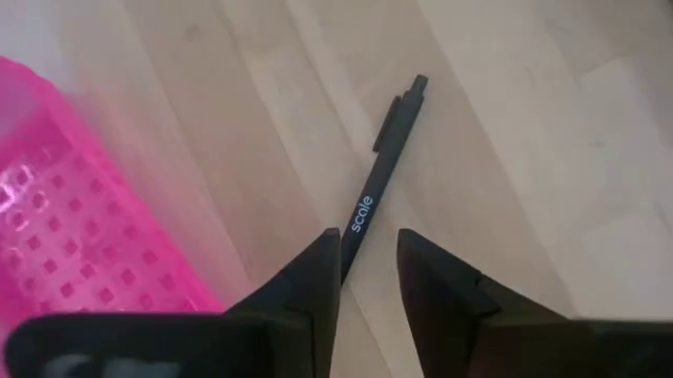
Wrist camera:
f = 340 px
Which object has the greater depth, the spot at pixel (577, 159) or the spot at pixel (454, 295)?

spot at pixel (577, 159)

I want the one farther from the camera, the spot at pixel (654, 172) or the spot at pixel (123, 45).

spot at pixel (123, 45)

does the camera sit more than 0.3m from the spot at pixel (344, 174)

No

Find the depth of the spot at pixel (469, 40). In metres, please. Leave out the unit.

0.165

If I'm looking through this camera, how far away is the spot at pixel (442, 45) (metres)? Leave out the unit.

0.167

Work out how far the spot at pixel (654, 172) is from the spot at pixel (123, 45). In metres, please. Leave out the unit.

0.276

